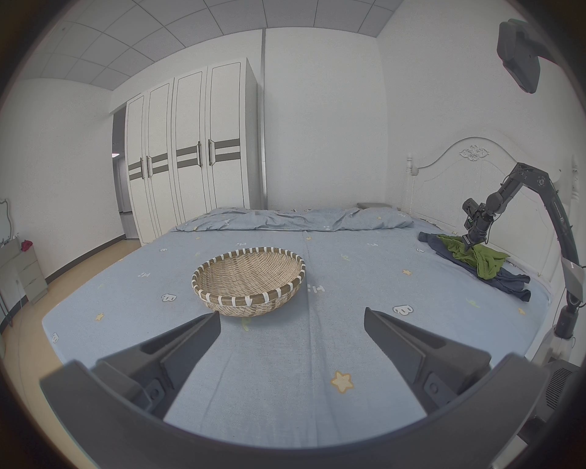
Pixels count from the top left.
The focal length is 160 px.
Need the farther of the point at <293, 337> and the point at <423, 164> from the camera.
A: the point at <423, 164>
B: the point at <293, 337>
A
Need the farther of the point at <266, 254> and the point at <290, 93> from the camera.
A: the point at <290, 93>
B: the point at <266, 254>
A
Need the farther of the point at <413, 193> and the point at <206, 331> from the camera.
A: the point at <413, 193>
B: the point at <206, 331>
A
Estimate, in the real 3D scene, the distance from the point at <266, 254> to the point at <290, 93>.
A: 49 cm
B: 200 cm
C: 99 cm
B
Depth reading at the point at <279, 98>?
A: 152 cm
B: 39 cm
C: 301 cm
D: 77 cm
A
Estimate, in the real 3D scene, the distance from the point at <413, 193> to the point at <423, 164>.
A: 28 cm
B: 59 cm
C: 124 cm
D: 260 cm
A
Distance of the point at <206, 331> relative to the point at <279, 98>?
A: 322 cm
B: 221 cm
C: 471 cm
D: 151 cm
B
